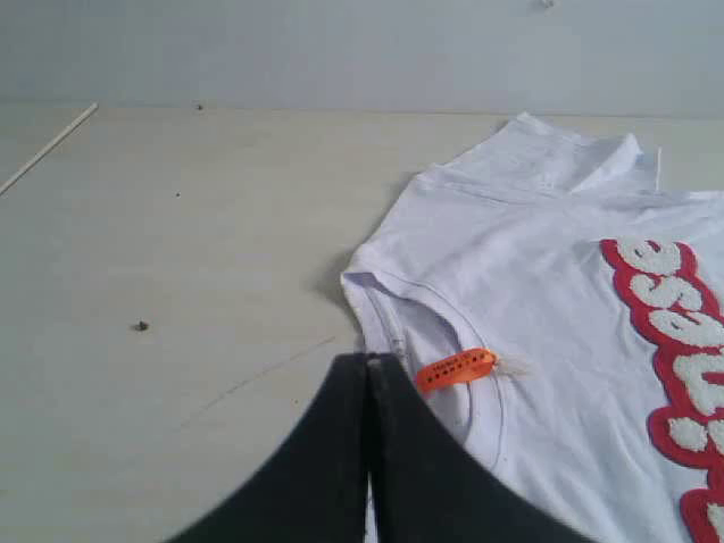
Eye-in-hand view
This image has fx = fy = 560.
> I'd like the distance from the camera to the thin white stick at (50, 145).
583 millimeters
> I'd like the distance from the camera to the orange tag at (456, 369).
324 millimeters
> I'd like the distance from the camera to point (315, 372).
342 millimeters
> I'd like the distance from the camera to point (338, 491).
70 millimeters
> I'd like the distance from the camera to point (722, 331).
366 millimeters
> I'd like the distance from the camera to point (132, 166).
548 millimeters
